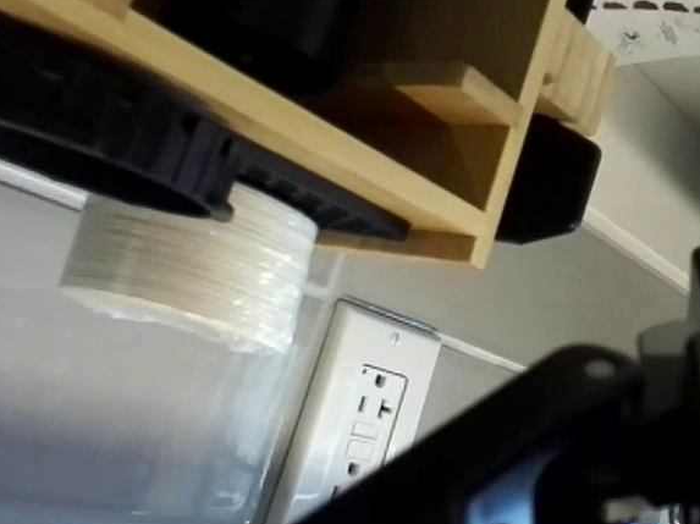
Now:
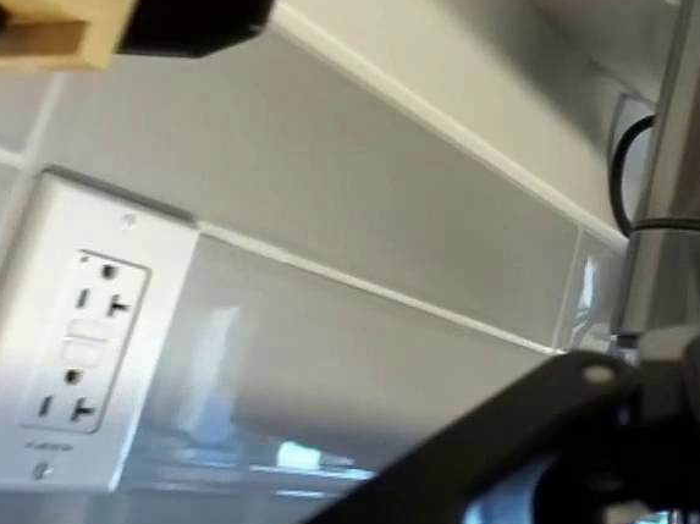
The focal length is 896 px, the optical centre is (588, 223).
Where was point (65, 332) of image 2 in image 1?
[349, 432]
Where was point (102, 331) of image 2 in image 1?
[373, 430]
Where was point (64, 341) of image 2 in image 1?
[348, 439]
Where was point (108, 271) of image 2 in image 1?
[379, 380]
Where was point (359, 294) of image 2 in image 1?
hidden
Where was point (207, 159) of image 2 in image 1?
[447, 282]
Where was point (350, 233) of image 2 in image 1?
[545, 337]
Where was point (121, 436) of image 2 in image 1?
hidden
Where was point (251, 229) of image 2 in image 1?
[475, 338]
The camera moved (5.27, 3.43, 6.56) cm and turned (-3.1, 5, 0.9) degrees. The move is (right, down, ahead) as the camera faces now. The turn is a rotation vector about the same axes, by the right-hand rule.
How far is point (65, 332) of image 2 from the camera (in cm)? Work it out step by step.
Same point in image 1: (349, 432)
Lens distortion: small
Corrected for the turn = (349, 432) rotated by (3.1, -5, -0.9) degrees = (269, 391)
Shift in x = 269 - 65 = 204 px
Pixels from centre = 269 - 588 = -319 px
Depth = (focal length * move right - pixels from centre * move ahead) / shift = (896 * 5.27 - (-319) * 6.56) / 204 = (4721.92 - (-2092.64)) / 204 = 6814.56 / 204 = 33.4 cm
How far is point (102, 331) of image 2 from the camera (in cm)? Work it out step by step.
Same point in image 1: (373, 430)
Lens distortion: small
Corrected for the turn = (373, 430) rotated by (3.1, -5, -0.9) degrees = (294, 388)
Shift in x = 294 - 102 = 192 px
Pixels from centre = 294 - 588 = -294 px
Depth = (focal length * move right - pixels from centre * move ahead) / shift = (896 * 5.27 - (-294) * 6.56) / 192 = (4721.92 - (-1928.64)) / 192 = 6650.56 / 192 = 34.6 cm
